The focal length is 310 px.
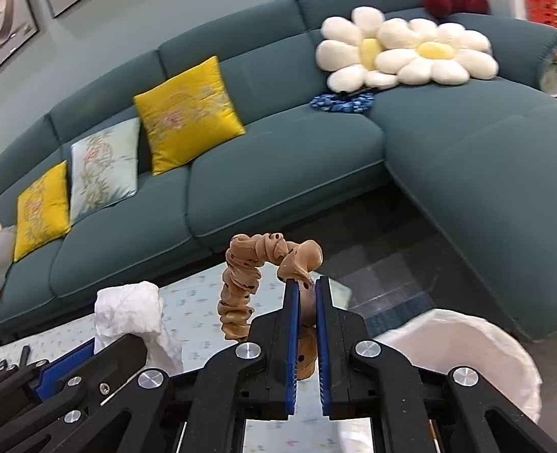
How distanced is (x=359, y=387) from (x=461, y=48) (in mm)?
1443

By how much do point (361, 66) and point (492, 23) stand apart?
2.357 feet

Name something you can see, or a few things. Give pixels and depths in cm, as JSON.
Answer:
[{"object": "white bag-lined bin", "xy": [473, 342], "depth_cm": 37.0}, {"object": "tissue", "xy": [128, 309], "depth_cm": 13.6}, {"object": "scrunchie", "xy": [247, 281], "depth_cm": 14.6}]

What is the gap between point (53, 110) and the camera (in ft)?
4.289

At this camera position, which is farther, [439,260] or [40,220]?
[40,220]

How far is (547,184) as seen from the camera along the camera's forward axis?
51.1 centimetres

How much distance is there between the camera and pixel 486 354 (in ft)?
1.178

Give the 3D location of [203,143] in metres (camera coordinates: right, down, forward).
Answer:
(-0.309, -0.332, 1.227)

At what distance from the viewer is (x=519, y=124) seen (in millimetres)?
676

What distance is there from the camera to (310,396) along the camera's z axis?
0.392m

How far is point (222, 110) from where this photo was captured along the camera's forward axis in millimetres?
1212

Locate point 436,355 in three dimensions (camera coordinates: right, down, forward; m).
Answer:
(0.244, 0.208, 0.421)

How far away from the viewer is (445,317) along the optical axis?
37.6 cm

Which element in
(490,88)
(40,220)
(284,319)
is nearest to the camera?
(284,319)

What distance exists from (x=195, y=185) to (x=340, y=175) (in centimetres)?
50.8

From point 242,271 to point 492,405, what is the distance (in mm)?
116

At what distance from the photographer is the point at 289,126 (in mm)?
1133

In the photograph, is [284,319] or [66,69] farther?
[66,69]
